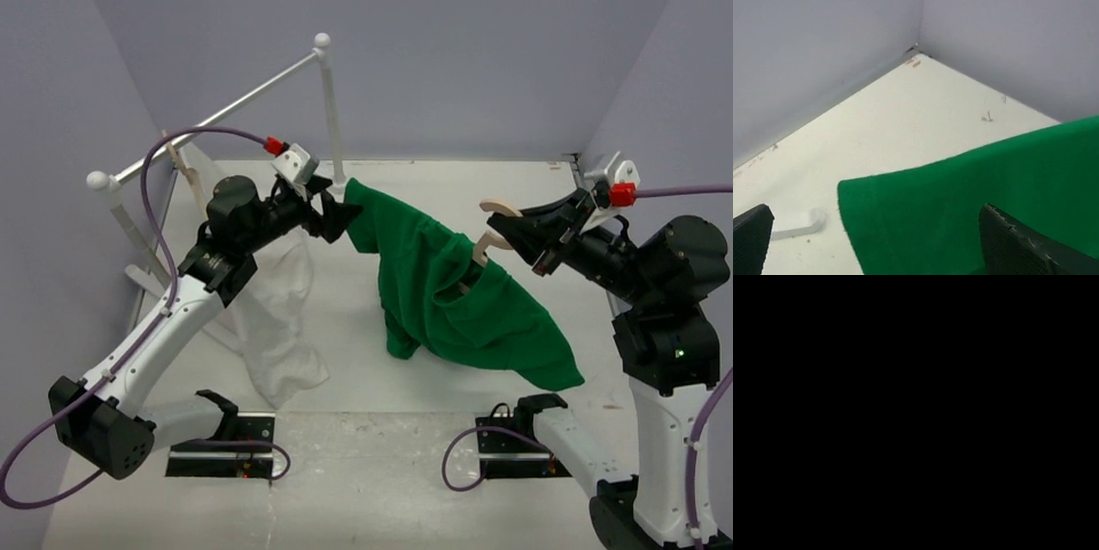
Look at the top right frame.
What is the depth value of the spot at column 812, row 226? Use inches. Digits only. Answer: 21.2
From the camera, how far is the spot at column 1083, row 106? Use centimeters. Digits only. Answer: 79.3
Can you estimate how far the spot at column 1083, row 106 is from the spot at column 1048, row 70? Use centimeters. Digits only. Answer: 10.5
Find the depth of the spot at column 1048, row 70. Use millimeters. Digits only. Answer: 805
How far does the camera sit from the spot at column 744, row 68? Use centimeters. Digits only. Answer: 60.4
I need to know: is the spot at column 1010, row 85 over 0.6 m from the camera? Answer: yes
